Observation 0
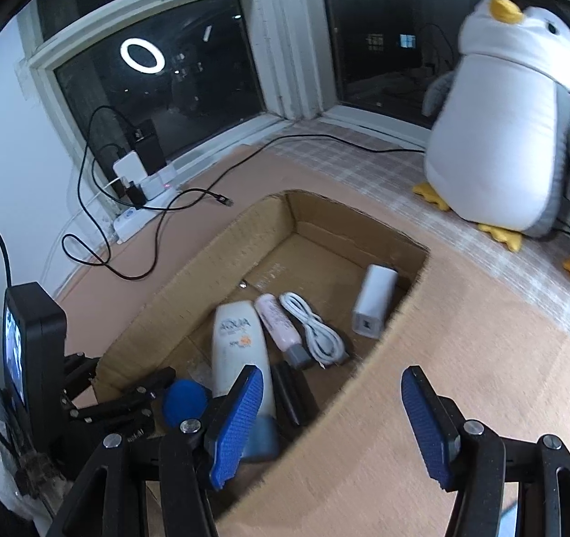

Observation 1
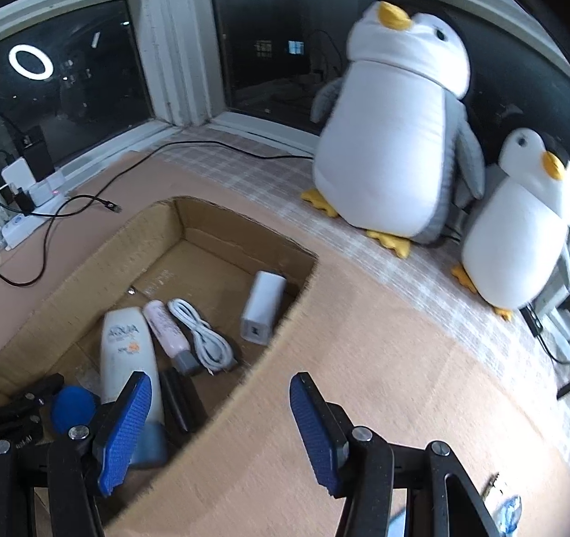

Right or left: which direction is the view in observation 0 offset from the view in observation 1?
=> left
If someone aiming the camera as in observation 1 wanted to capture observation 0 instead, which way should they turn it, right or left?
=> left
